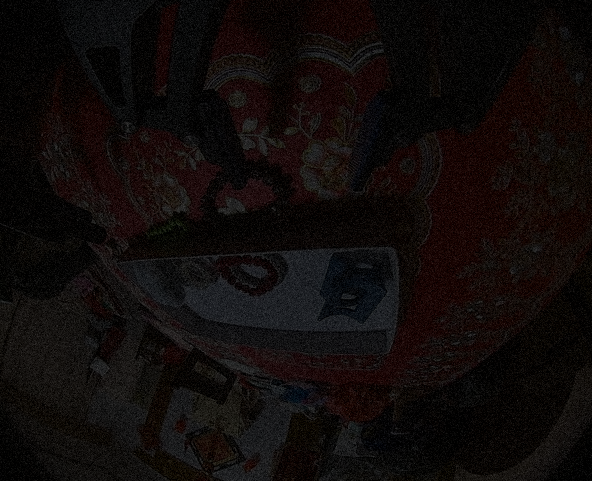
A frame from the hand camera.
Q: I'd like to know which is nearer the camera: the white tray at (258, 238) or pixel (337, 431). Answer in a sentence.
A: Of the white tray at (258, 238) and pixel (337, 431), nearest the camera position is the white tray at (258, 238).
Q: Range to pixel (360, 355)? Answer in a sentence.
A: The distance from the camera to pixel (360, 355) comes out to 38.3 cm.
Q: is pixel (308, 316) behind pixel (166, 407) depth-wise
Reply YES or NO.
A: NO
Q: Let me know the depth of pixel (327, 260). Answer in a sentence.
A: The estimated depth of pixel (327, 260) from the camera is 20.1 cm.
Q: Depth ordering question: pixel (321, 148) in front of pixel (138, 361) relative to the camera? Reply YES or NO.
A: YES
